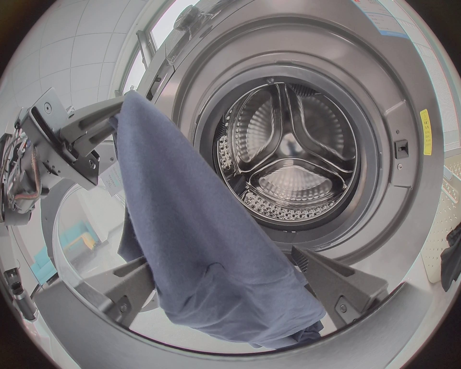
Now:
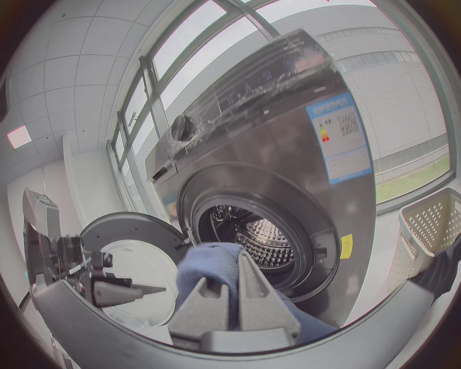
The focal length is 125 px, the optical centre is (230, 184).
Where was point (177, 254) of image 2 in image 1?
hidden
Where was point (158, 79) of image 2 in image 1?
[157, 49]
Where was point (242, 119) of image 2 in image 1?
out of view
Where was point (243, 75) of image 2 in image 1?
out of view
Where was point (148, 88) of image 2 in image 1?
[147, 58]
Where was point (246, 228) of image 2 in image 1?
[260, 185]
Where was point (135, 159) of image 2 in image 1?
hidden
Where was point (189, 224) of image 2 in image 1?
hidden
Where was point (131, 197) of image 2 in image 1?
hidden
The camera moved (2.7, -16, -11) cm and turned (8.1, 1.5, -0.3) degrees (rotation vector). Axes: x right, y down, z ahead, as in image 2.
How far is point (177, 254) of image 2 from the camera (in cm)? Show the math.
In image 1: hidden, so can't triangulate
Depth ~ 35.6 cm
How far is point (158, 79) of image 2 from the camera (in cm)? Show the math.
In image 1: (157, 49)
Lens distortion: too large to triangulate
Depth ~ 125.3 cm
